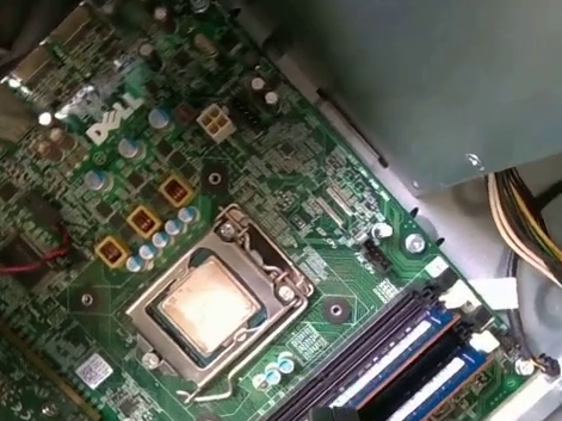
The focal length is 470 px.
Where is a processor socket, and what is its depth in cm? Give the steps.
Location: (234, 292)
Edge pixels: (165, 365), (279, 248)
Size in pixels = sqrt((279 - 165)**2 + (365 - 248)**2) = 163 px
True size ~ 6.9 cm
Distance = focal length * true size / size in pixels = 470 * 6.9 / 163 = 19.9 cm
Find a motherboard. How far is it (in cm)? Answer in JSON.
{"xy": [175, 240], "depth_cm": 19.4}
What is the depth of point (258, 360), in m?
0.202
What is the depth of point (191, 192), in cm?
19.0
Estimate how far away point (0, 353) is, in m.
0.181
